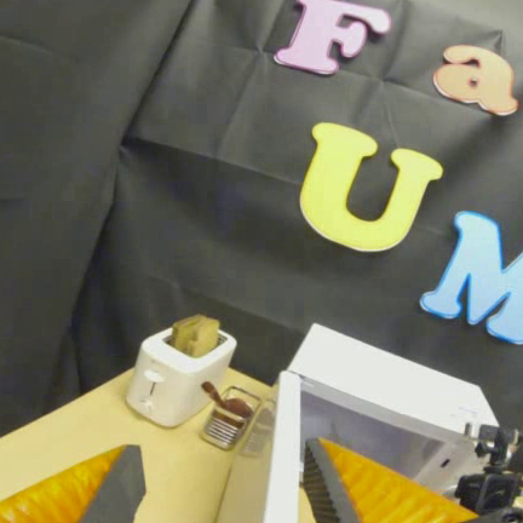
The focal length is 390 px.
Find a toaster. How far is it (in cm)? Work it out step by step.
Location: (177, 375)
Edges: (137, 356), (204, 384)
Apparent size = √((204 - 137)² + (384 - 356)²) = 73 px
Physical size ≈ 14.2 cm
Depth = focal length · physical size / apparent size = 390 · 14.2 / 73 = 75.9 cm
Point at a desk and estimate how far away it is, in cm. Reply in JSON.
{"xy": [165, 510], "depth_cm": 52.3}
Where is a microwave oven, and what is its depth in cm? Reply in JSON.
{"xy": [389, 402], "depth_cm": 58.4}
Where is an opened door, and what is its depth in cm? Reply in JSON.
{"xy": [260, 493], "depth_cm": 35.9}
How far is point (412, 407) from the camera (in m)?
0.587
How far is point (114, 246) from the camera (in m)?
1.106
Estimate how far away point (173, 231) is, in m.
1.060
